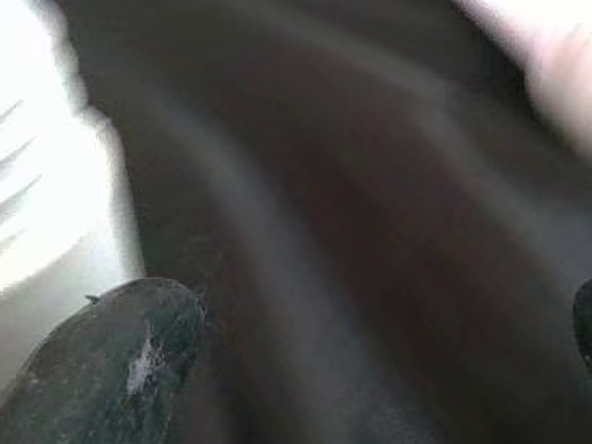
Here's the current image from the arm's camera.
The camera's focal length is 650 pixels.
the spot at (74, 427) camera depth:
6 cm
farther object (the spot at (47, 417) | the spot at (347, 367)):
The spot at (347, 367)
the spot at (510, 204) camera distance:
17 cm
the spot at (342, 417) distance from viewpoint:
13 cm
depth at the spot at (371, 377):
14 cm
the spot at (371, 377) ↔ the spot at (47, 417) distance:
9 cm
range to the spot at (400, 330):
15 cm
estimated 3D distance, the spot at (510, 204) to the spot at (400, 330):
5 cm
